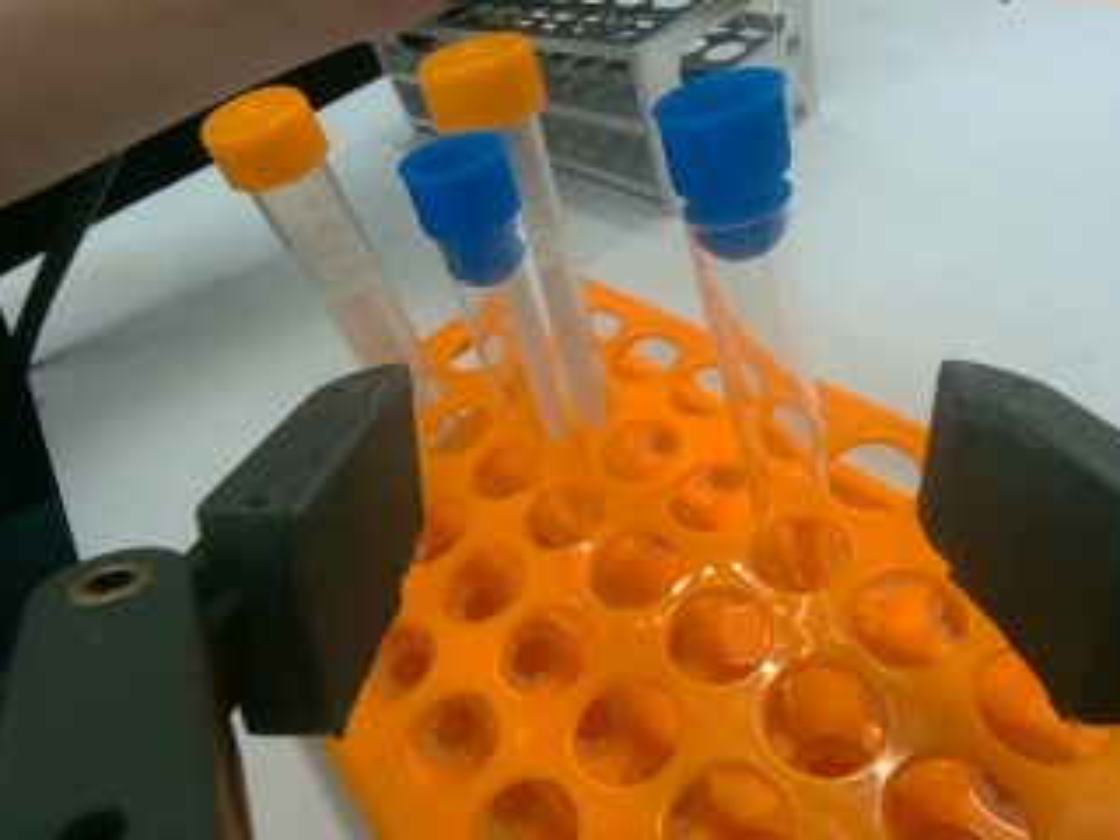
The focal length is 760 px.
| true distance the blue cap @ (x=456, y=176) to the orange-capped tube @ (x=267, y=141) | 56 millimetres |
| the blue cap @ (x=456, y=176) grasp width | 14 millimetres |
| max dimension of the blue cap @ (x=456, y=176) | 23 millimetres |
